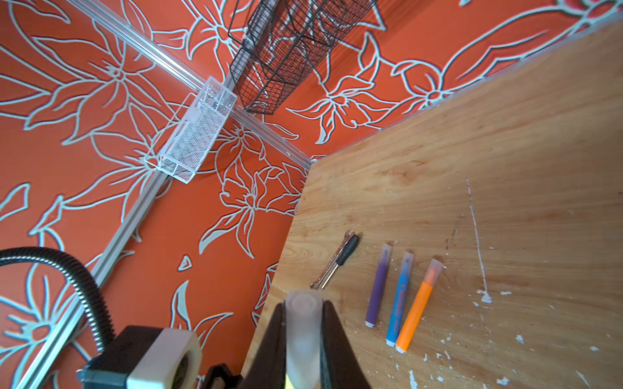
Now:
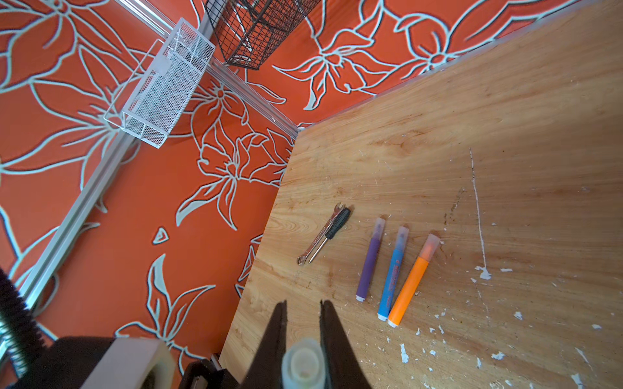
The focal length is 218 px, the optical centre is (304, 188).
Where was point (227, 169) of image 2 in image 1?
[246, 200]
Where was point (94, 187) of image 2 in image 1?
[132, 219]
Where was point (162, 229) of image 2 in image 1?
[186, 257]
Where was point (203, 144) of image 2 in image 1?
[225, 178]
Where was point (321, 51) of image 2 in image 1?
[328, 94]
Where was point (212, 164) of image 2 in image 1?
[232, 196]
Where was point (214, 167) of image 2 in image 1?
[234, 199]
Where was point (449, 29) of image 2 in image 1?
[440, 71]
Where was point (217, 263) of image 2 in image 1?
[235, 290]
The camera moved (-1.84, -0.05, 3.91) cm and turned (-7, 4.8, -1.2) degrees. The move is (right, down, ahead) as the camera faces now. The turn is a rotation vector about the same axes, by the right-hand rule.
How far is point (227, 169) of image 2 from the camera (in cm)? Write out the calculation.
Same point in image 1: (246, 200)
Lens distortion: small
With the camera's turn undone = (246, 200) rotated by (7, -4.8, 1.2) degrees = (226, 172)
Shift in y = 172 - 169 = 3 px, too small to triangulate
Estimated depth: about 69.5 cm
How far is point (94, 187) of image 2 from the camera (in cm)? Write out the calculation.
Same point in image 1: (132, 219)
Lens distortion: small
With the camera's turn undone = (132, 219) rotated by (7, -4.8, 1.2) degrees = (102, 189)
Shift in x = 102 - 94 = 8 px, too small to triangulate
Estimated depth: about 48.6 cm
